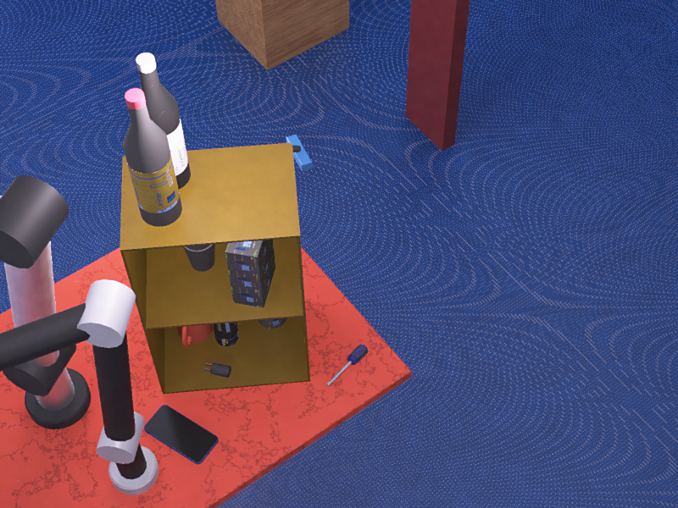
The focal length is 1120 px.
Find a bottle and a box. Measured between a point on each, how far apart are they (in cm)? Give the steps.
Bottle: pixel (150, 165), depth ~ 187.7 cm
Box: pixel (251, 271), depth ~ 212.7 cm
Offset across the image ~ 23.5 cm
Depth offset = 212.7 - 187.7 = 25.0 cm
Total distance = sqrt(offset across the image**2 + depth offset**2) = sqrt(23.5**2 + 25.0**2) = 34.3 cm
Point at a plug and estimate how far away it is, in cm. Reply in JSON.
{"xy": [219, 369], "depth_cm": 242.5}
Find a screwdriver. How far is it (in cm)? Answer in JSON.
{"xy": [352, 360], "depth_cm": 244.0}
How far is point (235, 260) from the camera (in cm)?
210.7
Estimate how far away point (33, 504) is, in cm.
228.0
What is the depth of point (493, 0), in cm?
441.2
